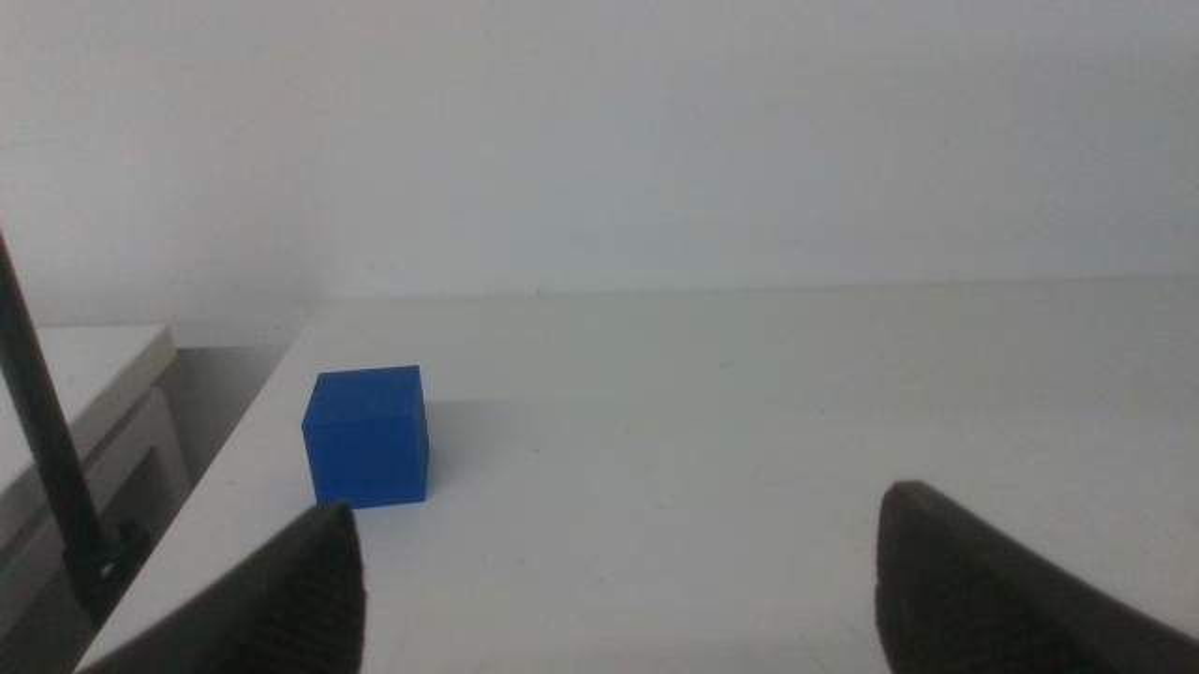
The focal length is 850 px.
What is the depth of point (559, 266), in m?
0.648
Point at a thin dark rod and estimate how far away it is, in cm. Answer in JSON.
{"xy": [45, 450], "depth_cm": 42.6}
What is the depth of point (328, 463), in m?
0.407
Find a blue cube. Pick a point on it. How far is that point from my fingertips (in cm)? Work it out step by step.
Where the fingertips would meet: pixel (635, 544), depth ≈ 11.9 cm
Blue cube: pixel (368, 437), depth ≈ 40.1 cm
Forward = object depth − fingertip depth = 40.1 − 11.9 = 28.2 cm
Right of the fingertips ≈ -11.7 cm
Down from the fingertips ≈ 1.7 cm
Straight-line distance = √(forward² + right² + down²) = √(28.2² + (-11.7)² + 1.7²) = 30.6 cm
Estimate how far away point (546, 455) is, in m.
0.461
